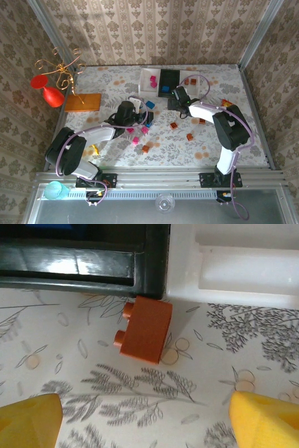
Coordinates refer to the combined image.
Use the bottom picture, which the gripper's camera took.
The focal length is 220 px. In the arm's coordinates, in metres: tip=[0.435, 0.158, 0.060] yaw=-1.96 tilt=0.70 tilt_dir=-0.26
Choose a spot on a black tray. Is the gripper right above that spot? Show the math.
Black tray: pixel (52, 260)
Where the gripper would land: (152, 396)
Gap right in the picture ≈ -0.046 m
Gap up in the picture ≈ 0.071 m
Picture right, in the arm's axes = (cos(yaw), sin(yaw)) = (cos(-1.96), sin(-1.96)) = (-0.379, -0.925)
Picture up, in the arm's axes = (-sin(yaw), cos(yaw)) = (0.925, -0.379)
Move = gap right × picture right + gap up × picture up = -0.046 × (-0.379, -0.925) + 0.071 × (0.925, -0.379) = (0.083, 0.016) m
New position = tip + move = (0.435, 0.158) + (0.083, 0.016) = (0.518, 0.174) m
Distance to move = √(0.083² + 0.016²) = 0.085 m
Lined up (within 0.02 m)? 0.085 ≥ 0.02, so no
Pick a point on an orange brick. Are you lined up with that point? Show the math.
Orange brick: pixel (144, 329)
Where the gripper would land: (152, 396)
Gap right in the picture ≈ -0.001 m
Gap up in the picture ≈ 0.034 m
Picture right, in the arm's axes = (cos(yaw), sin(yaw)) = (cos(-1.96), sin(-1.96)) = (-0.379, -0.925)
Picture up, in the arm's axes = (-sin(yaw), cos(yaw)) = (0.925, -0.379)
Move = gap right × picture right + gap up × picture up = -0.001 × (-0.379, -0.925) + 0.034 × (0.925, -0.379) = (0.032, -0.012) m
New position = tip + move = (0.435, 0.158) + (0.032, -0.012) = (0.467, 0.146) m
Distance to move = √(0.032² + (-0.012)²) = 0.034 m
Lined up (within 0.02 m)? 0.034 ≥ 0.02, so no
